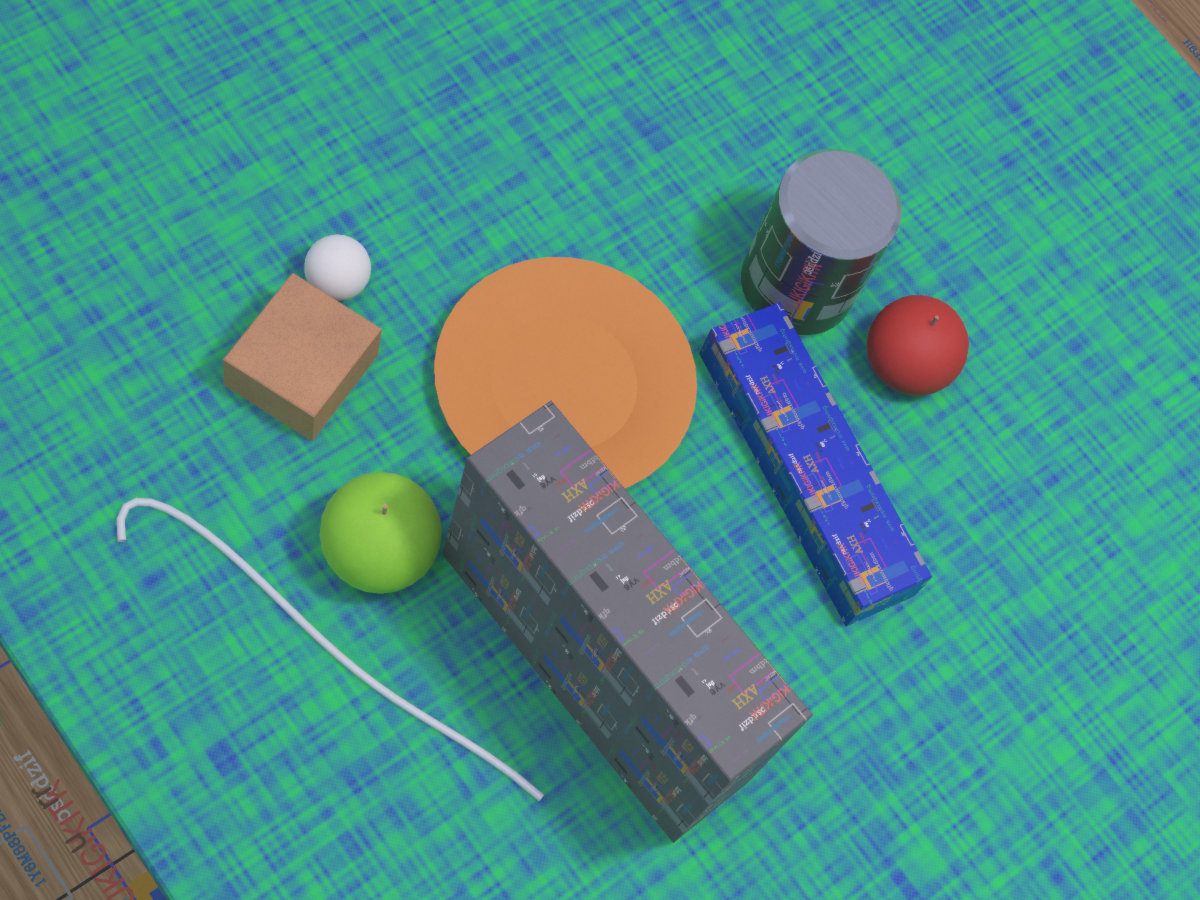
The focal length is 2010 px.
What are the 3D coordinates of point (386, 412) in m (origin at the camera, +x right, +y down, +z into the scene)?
(-0.127, -0.022, 1.197)

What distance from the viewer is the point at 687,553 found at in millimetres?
1192

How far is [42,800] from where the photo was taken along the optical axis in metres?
1.903

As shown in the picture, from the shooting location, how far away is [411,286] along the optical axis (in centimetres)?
123.2

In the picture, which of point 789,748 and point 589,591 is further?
point 789,748

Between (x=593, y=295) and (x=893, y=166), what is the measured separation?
0.233m

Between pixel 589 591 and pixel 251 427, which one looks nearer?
pixel 589 591

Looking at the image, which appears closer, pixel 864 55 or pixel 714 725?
pixel 714 725

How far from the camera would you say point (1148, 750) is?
1.190m

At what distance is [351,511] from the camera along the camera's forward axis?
1106mm

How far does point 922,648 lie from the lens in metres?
1.192

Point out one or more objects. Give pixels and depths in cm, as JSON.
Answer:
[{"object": "can", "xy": [821, 238], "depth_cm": 116.2}]

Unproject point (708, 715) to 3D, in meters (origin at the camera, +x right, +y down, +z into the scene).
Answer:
(0.054, 0.132, 0.999)

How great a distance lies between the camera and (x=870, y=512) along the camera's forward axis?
118.0 cm

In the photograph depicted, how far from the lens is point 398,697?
1.126 metres

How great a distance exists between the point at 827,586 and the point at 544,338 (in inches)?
8.99

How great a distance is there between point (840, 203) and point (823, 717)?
0.300m

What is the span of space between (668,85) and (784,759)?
0.453 metres
